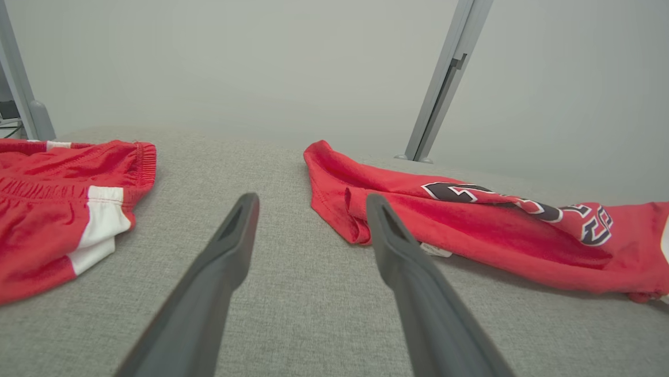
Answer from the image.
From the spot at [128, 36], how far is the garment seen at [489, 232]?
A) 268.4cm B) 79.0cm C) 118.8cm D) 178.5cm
B
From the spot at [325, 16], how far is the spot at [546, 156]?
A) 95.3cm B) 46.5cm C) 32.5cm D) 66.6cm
D
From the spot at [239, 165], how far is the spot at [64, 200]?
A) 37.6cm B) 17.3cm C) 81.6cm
B
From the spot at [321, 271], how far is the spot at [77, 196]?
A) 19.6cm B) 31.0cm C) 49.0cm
A
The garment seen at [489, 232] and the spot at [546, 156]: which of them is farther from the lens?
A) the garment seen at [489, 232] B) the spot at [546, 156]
B
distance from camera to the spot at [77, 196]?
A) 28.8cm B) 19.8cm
B
